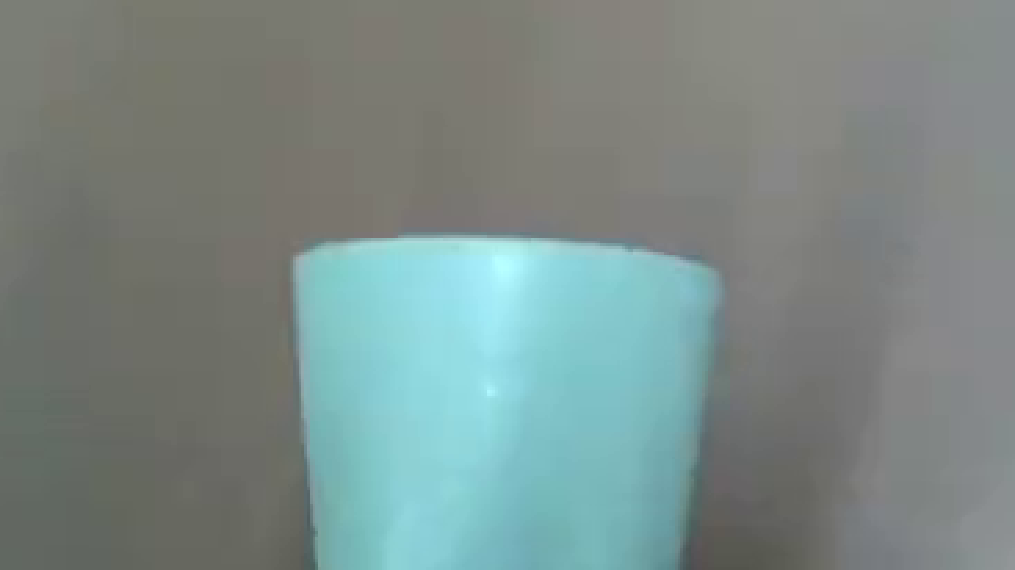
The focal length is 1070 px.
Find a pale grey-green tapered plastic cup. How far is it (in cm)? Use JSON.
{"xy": [504, 388], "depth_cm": 15.8}
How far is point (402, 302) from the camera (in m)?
0.16
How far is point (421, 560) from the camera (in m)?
0.16
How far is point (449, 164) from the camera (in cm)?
23.9
